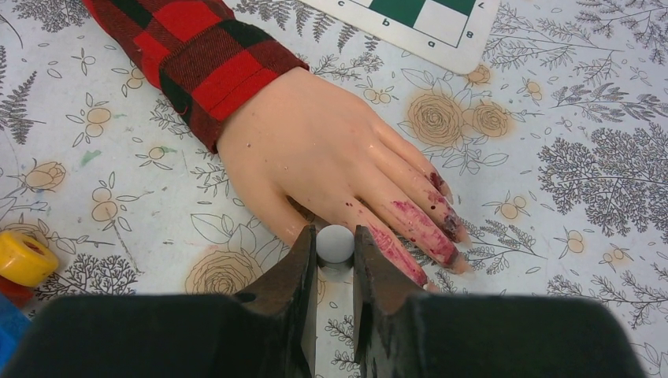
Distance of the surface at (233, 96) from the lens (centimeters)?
It's about 16.6 centimeters away.

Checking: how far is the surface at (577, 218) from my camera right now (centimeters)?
The camera is 22.5 centimeters from the surface at (577, 218).

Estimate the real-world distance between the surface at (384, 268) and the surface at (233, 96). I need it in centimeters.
Somewhere around 11.7 centimeters.

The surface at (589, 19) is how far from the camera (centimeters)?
That's 29.3 centimeters.

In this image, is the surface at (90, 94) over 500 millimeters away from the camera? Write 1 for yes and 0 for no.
0

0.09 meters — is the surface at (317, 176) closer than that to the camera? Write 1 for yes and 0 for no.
0

